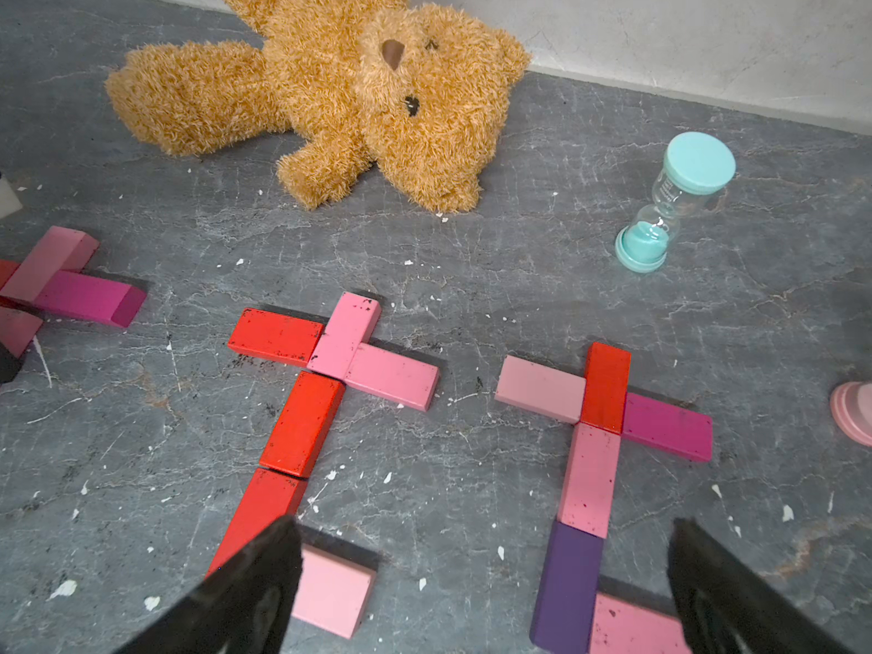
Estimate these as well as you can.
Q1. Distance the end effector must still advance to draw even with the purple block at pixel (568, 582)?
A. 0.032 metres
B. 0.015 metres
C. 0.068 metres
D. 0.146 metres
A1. C

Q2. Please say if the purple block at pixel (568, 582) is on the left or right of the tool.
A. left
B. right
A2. B

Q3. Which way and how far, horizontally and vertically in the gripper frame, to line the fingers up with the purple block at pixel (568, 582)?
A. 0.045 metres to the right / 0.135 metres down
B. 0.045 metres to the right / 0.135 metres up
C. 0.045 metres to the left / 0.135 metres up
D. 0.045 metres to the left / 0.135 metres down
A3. A

